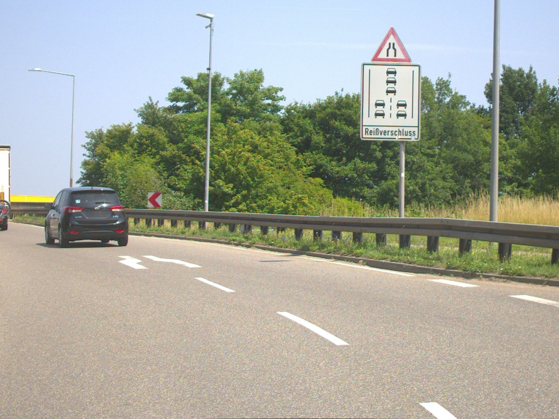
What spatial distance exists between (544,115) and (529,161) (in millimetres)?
2823

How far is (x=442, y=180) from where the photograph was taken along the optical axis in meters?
66.6

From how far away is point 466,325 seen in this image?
12.4m

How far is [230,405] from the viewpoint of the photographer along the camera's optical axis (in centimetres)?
814

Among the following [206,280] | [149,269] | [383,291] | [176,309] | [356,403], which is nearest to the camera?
[356,403]

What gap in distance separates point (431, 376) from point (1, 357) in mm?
3913

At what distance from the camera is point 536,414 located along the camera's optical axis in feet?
25.5

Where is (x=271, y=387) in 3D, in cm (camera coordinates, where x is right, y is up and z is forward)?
(-6, -131, 888)

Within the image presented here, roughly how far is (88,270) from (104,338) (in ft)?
31.9

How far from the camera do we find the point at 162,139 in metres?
66.7

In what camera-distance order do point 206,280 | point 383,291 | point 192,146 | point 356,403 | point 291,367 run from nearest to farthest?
point 356,403 < point 291,367 < point 383,291 < point 206,280 < point 192,146

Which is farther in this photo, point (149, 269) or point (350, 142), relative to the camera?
point (350, 142)

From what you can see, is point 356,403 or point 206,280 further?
point 206,280

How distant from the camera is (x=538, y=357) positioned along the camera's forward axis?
9.99m

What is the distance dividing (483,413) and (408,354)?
2.62 m

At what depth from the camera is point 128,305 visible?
14924 millimetres

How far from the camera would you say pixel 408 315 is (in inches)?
518

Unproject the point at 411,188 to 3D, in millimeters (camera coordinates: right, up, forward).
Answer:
(7252, 1162, 65863)

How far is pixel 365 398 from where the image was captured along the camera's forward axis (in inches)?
329

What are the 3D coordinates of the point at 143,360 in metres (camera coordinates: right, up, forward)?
(-1.17, -1.29, 10.33)

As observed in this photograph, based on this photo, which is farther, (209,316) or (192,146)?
(192,146)

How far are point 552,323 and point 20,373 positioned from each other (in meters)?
5.62

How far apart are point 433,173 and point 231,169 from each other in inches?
590
